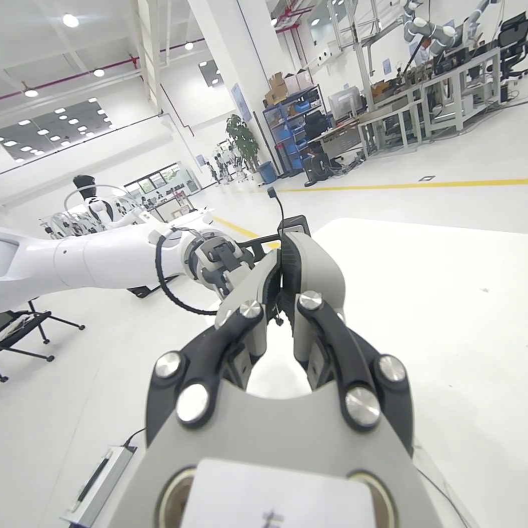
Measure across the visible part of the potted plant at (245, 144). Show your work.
Real size ~ 124.7 cm
Edges: (229, 117), (258, 164)
Size in the image = sqrt((258 - 229)**2 + (164 - 117)**2) = 55 px
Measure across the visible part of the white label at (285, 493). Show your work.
Real size ~ 3.5 cm
Edges: (190, 493), (369, 493)
Size in the image = 369 - 190 = 179 px
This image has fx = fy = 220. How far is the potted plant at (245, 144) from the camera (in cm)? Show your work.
Depth = focal length * real size / size in the image = 220 * 124.7 / 55 = 498.8 cm
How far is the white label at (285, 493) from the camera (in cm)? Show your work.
Depth = focal length * real size / size in the image = 220 * 3.5 / 179 = 4.3 cm
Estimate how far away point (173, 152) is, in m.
6.479
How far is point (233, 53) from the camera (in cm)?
405.6
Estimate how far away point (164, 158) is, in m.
6.401
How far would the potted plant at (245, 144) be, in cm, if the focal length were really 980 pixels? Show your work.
Depth = focal length * real size / size in the image = 980 * 124.7 / 55 = 2221.9 cm
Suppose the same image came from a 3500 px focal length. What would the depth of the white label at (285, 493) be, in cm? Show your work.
Depth = focal length * real size / size in the image = 3500 * 3.5 / 179 = 68.4 cm
